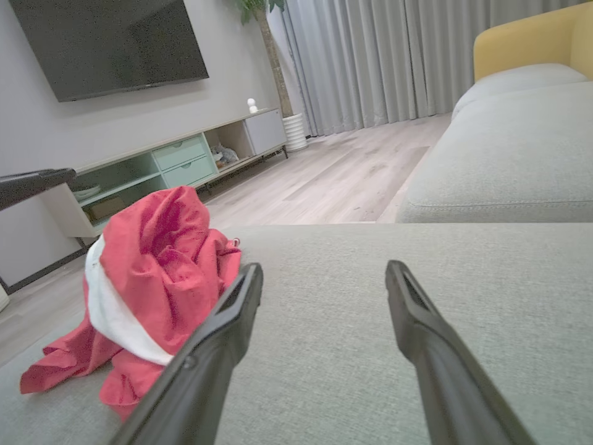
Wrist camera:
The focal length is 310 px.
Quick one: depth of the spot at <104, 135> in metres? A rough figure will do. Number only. 2.2
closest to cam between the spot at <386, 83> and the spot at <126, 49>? spot at <126, 49>
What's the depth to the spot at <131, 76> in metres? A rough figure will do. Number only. 2.2
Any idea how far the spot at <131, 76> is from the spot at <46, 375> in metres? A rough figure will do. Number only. 2.4
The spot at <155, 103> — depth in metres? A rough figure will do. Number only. 2.5
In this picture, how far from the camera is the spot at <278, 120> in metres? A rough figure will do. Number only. 3.0
